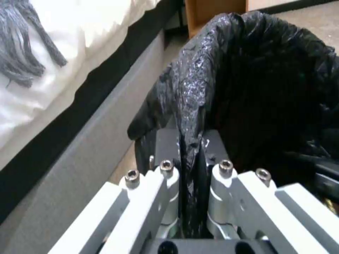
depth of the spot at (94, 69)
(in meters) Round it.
0.51m
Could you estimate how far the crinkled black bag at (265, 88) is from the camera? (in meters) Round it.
0.19m
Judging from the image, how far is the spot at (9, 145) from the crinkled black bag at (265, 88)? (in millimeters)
392mm
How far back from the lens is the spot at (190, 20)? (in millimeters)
1243mm
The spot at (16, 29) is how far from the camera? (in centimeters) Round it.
28cm
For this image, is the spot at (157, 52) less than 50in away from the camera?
Yes
